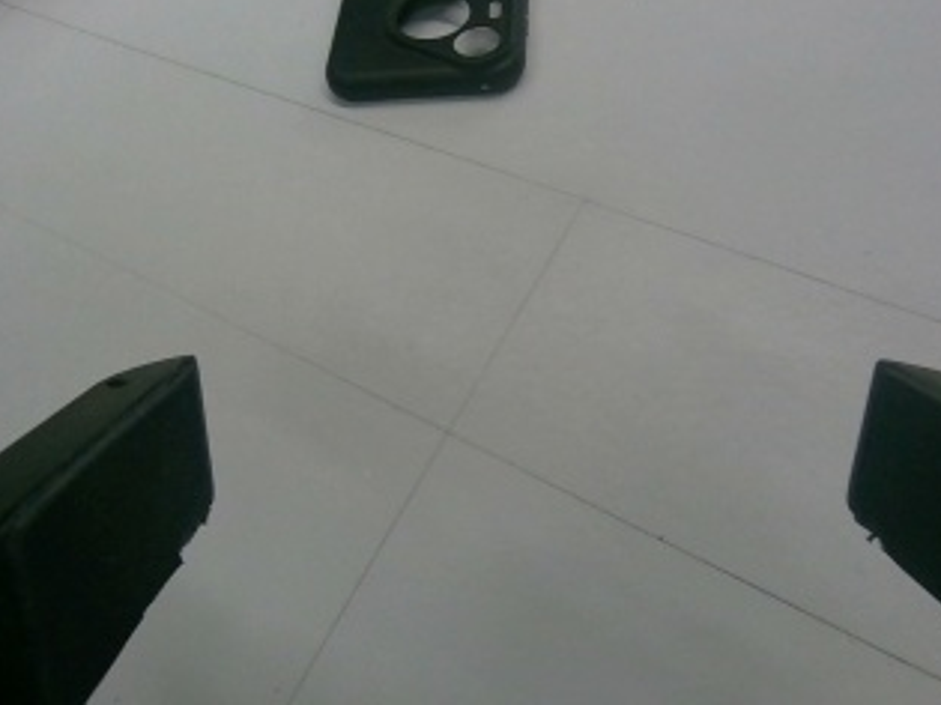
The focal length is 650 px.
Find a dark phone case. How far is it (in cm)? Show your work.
Location: (386, 67)
Edges: (333, 44), (524, 44)
Size in the image = 524 - 333 = 191 px
Actual size ~ 7.7 cm
Depth = focal length * actual size / size in the image = 650 * 7.7 / 191 = 26.2 cm
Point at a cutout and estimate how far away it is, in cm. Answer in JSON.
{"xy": [476, 43], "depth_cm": 25.4}
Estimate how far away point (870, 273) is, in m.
0.194
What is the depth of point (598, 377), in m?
0.191
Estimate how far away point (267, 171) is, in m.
0.246
